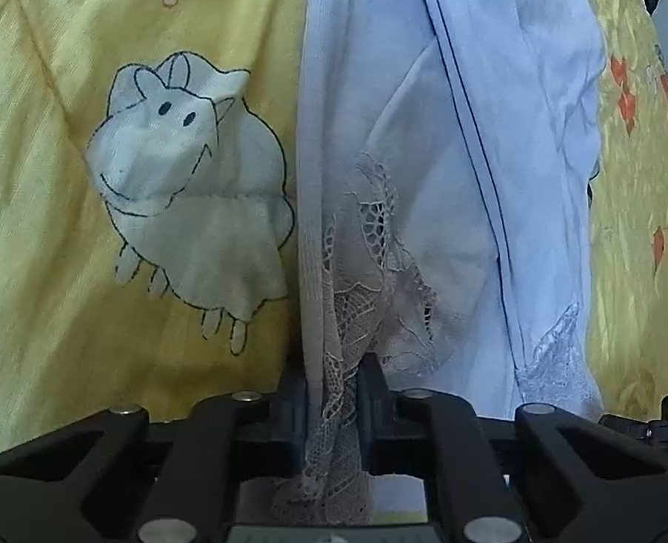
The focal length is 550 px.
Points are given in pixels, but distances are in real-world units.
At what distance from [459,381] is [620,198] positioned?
34.0 cm

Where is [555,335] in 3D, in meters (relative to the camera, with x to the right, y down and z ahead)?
(0.124, 0.037, 0.293)

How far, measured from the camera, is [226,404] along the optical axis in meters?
0.10

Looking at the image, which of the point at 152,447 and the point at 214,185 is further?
the point at 214,185

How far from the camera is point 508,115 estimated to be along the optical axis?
0.26m

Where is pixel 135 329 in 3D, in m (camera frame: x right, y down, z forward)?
(-0.045, 0.014, 0.121)

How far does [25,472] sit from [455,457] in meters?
0.07

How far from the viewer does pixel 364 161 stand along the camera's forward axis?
17.6 centimetres

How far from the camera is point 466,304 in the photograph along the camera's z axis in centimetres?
22.2

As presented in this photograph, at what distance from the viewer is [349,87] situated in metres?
0.17

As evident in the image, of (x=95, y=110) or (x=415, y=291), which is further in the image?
(x=415, y=291)

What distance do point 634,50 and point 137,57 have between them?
70.5 cm

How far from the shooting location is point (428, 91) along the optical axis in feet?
0.69

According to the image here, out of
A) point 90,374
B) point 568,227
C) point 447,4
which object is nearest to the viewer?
point 90,374

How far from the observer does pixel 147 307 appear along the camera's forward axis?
4.87 inches

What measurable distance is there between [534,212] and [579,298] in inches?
3.56

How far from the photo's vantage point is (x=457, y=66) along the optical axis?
0.741 feet

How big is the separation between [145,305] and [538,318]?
222mm

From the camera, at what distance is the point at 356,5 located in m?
0.18

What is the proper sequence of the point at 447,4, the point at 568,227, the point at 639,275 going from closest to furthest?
the point at 447,4 < the point at 568,227 < the point at 639,275

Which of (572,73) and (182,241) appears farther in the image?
(572,73)

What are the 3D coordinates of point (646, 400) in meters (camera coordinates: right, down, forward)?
(0.341, 0.146, 0.527)

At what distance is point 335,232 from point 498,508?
10.5 centimetres
